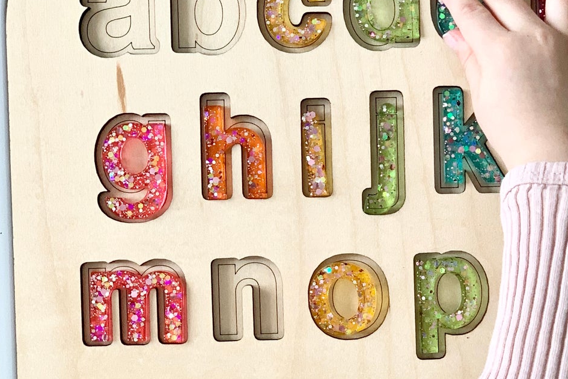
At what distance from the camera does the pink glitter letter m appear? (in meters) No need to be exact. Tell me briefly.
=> 0.54 metres, roughly.
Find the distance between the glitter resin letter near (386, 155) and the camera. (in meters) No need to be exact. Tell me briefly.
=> 0.55 metres or so.
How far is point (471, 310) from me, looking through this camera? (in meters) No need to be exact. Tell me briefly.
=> Its depth is about 0.55 metres.
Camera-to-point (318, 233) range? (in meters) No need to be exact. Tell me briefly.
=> The depth is 0.55 metres.
